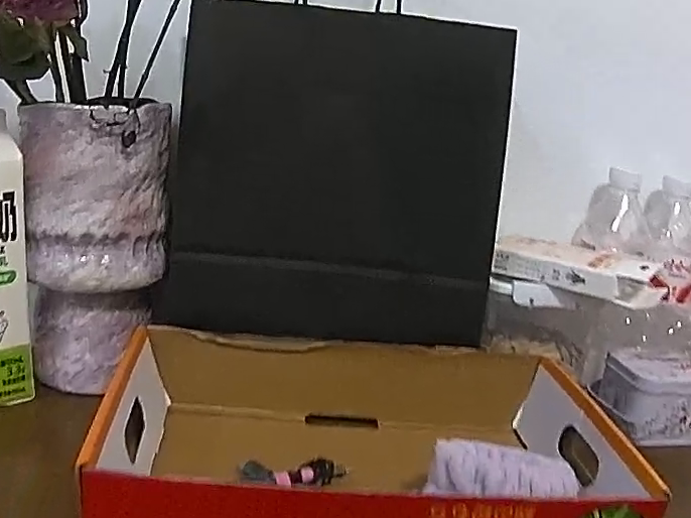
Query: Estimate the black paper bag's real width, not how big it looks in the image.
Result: about 25.1 centimeters
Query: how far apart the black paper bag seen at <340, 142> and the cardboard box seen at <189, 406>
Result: about 23.8 centimeters
